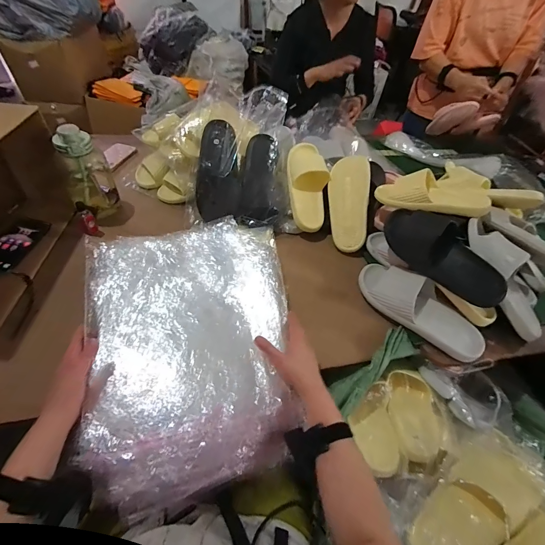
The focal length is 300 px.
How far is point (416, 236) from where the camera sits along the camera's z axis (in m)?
0.637

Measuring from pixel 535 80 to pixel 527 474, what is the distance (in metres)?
1.454

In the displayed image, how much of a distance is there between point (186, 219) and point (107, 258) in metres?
0.242

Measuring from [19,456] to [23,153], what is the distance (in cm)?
63.7

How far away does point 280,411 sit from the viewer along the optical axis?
0.496 metres

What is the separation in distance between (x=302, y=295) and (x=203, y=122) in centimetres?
52.8

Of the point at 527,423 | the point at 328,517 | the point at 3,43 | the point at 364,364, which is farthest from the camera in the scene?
the point at 3,43

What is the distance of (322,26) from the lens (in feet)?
3.966

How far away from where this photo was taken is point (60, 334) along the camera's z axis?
60.0 cm

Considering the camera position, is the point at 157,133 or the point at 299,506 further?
the point at 157,133

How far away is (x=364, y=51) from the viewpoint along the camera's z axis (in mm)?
1281

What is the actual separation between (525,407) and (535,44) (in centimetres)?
136.3

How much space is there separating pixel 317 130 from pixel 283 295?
87.5cm

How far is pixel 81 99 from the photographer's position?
7.094 ft

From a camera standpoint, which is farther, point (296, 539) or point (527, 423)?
point (527, 423)

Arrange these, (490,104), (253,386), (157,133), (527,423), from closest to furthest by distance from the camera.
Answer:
(253,386)
(527,423)
(157,133)
(490,104)

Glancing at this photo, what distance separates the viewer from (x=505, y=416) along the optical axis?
679 millimetres

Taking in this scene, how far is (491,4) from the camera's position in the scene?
110.6cm

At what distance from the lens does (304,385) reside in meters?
0.481

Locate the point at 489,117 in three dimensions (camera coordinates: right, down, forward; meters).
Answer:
(0.836, -0.598, 1.154)

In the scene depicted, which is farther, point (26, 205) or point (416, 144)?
point (416, 144)

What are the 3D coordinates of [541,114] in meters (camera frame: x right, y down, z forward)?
(1.100, -0.645, 1.222)

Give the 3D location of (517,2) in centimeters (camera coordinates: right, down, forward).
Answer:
(89.4, -98.6, 109.1)
